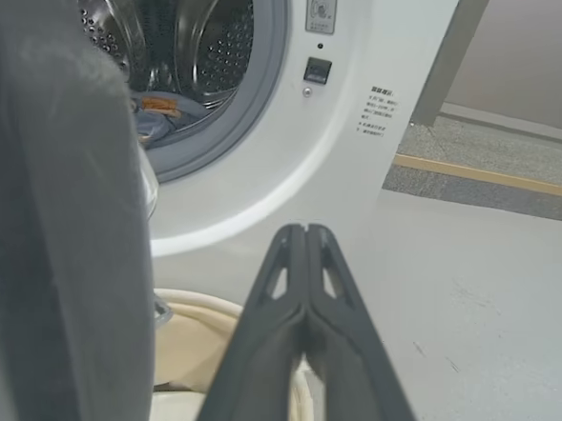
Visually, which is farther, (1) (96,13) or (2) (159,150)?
(1) (96,13)

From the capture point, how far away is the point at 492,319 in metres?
0.935

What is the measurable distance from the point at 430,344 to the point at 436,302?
0.374 ft

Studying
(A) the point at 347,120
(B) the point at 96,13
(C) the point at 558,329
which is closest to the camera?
(A) the point at 347,120

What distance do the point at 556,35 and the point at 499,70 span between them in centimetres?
18.1

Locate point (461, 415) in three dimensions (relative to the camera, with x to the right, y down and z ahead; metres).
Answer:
(0.292, 0.335, 0.748)

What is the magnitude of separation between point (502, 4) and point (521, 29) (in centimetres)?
9.8

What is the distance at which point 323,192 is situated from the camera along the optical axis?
47.6 cm

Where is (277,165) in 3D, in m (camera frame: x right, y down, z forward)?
(-0.004, -0.046, 0.474)

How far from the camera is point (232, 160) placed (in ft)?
1.556

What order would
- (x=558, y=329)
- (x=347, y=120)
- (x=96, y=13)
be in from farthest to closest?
1. (x=558, y=329)
2. (x=96, y=13)
3. (x=347, y=120)

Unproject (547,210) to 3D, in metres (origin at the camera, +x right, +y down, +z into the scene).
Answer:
(0.746, 0.004, 1.250)

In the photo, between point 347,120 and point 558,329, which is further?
point 558,329

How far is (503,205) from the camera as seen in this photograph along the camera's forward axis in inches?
49.34

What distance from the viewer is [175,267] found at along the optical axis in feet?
1.754

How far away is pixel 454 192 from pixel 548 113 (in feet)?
1.619

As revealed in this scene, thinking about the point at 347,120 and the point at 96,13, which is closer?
the point at 347,120

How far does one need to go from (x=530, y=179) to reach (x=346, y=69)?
994 millimetres

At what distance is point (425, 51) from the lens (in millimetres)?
386

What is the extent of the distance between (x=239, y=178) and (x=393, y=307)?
542 mm

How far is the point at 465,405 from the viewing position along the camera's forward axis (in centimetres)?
76.4

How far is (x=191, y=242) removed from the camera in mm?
523

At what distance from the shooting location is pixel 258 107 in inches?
17.08
